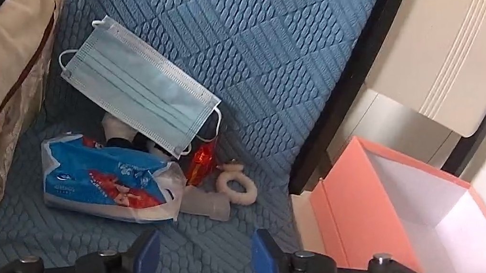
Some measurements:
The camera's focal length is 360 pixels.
- If the two vertical halves of the frame changed places, would the blue face mask be found to the right of the centre line?
- Yes.
- Which way should a virtual pan shift the view, left or right, so that the blue face mask drifts toward the edge?
- Right.
